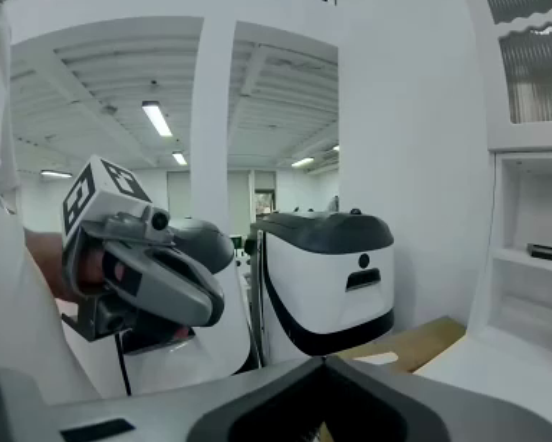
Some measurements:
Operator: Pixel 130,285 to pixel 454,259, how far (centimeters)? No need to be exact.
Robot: 94 cm
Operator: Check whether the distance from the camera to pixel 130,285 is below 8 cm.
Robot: no
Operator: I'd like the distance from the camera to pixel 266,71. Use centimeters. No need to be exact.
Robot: 219 cm
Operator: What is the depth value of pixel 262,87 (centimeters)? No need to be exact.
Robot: 251 cm
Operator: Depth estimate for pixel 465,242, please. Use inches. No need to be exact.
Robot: 24 in
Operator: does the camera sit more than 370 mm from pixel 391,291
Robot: yes
